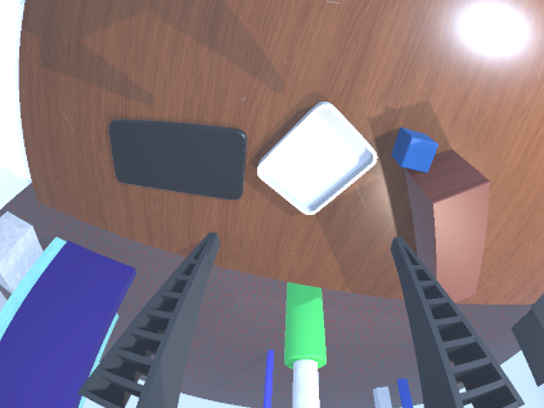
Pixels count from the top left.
To line the gripper up with the block at (x=414, y=149), it needs to move 4 inches to the right.
Comparing distances from the fingertips to the phone at (x=180, y=157) and to the tray at (x=317, y=158), the shorter one belongs to the tray.
Measured at the fingertips, my distance to pixel (x=59, y=68) is 13 inches.
The block at (x=450, y=222) lies roughly 5 inches from the fingertips.
From the end effector fingertips to pixel (x=530, y=113) it is 12 inches.
The straight-line distance between the gripper tips and pixel (x=35, y=144) is 16 inches.
